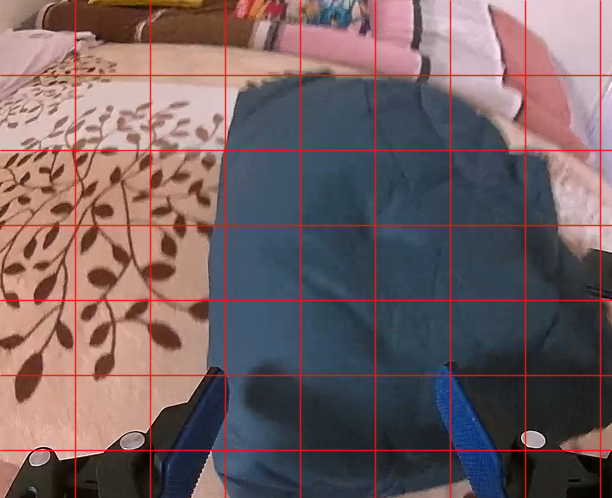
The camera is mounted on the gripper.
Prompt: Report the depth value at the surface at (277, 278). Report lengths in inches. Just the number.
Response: 6.0

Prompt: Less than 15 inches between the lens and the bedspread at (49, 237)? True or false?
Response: true

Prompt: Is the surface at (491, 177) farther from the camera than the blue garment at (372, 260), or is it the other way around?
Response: surface at (491, 177)

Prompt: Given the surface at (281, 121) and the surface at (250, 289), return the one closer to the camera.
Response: surface at (250, 289)

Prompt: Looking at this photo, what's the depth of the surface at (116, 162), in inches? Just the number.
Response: 13.3

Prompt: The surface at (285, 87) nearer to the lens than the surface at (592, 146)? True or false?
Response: true

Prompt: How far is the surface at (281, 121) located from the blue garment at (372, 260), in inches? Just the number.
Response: 5.0

